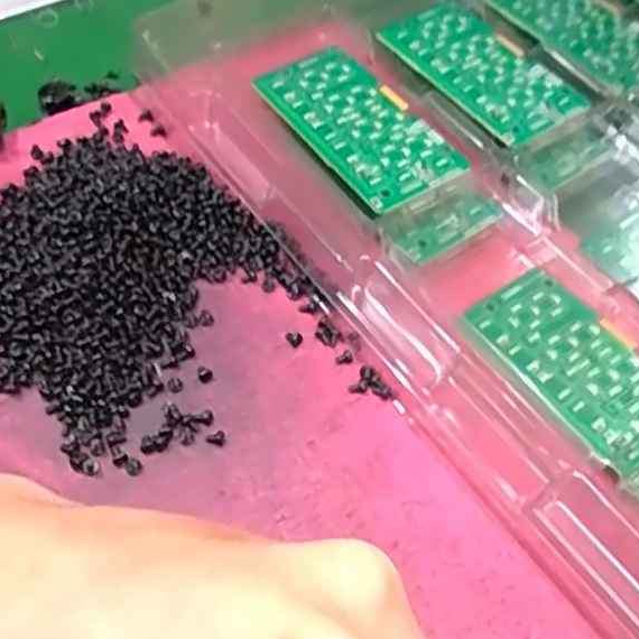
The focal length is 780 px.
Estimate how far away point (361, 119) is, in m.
0.32
